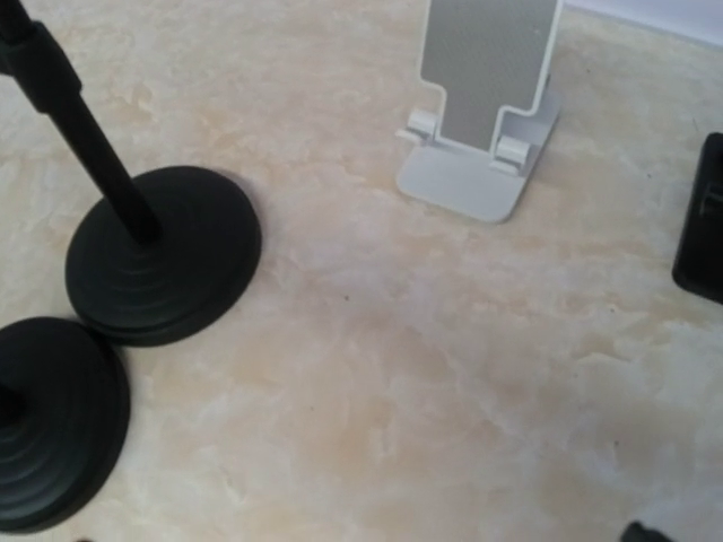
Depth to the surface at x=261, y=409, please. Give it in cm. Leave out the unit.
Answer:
25.9
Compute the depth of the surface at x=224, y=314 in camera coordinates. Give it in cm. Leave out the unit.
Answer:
28.8
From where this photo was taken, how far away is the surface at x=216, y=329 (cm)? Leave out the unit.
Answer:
28.4
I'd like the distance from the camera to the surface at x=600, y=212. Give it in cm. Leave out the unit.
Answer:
29.5
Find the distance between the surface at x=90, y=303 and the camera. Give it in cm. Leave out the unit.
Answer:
28.4
